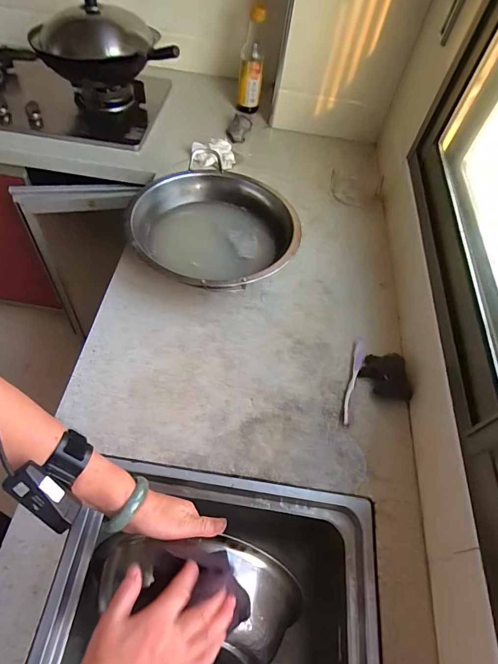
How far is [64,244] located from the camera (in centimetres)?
118.9

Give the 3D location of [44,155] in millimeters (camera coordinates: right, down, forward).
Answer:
(-537, -450, 1027)

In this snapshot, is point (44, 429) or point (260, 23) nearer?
point (44, 429)

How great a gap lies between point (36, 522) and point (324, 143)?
1204 millimetres

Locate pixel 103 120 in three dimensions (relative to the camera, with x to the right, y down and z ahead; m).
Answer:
(-0.431, -0.606, 1.174)

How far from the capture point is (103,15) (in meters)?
1.028

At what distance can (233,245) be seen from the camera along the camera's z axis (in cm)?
83.9

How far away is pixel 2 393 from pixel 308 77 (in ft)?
3.510

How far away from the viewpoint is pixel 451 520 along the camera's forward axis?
0.553m

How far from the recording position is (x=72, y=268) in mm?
1244

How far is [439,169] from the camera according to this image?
84.3 cm

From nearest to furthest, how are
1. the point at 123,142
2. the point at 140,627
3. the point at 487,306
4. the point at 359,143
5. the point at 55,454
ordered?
the point at 140,627
the point at 55,454
the point at 487,306
the point at 123,142
the point at 359,143

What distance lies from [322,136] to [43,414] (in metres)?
1.178

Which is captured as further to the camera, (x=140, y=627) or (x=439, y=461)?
(x=439, y=461)

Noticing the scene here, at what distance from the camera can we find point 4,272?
1.356m

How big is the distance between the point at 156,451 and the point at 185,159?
0.793 meters

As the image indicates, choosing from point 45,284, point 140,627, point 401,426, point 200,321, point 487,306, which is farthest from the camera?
point 45,284

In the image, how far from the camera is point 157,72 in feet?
4.380

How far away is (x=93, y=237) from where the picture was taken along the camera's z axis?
1163mm

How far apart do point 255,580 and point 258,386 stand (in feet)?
1.039

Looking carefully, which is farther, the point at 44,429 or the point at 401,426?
the point at 401,426

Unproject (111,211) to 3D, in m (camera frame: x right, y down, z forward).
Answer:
(-0.384, -0.324, 1.089)

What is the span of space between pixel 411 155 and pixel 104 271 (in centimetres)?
90.6
